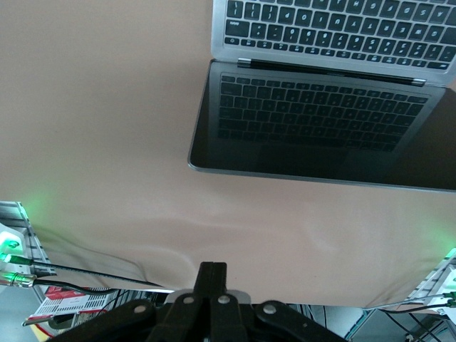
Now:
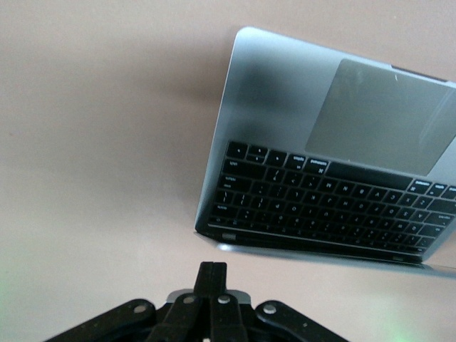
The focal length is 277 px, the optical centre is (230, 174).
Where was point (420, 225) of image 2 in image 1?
[440, 29]
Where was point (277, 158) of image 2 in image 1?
out of view
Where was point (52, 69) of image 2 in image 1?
out of view
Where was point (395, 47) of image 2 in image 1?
out of view
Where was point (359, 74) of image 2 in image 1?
out of view
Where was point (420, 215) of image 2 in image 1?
[440, 13]
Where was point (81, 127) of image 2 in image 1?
out of view
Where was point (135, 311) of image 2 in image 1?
on the gripper
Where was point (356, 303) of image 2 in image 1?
hidden
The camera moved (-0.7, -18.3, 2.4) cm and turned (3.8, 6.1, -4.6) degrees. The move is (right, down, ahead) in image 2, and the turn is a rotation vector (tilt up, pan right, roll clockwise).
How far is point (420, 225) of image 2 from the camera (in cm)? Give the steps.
In image 1: (440, 29)
Lens distortion: small
With the camera's turn undone = (440, 29) rotated by (-3.8, -6.1, 4.6) degrees = (401, 75)
Disparity in y = 75 - 225 = -150 px
Pixels from centre = 75 - 174 = -99 px
Depth = (focal length · move down - pixels from centre · move ahead) / disparity = (277 · (-18.3) - (-99) · 2.4) / (-150) = (-5069.1 - (-237.6)) / (-150) = -4831.5 / (-150) = 32.2 cm
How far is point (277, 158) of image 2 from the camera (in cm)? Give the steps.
In image 1: out of view, so can't triangulate
Depth by eye ≈ 26.2 cm
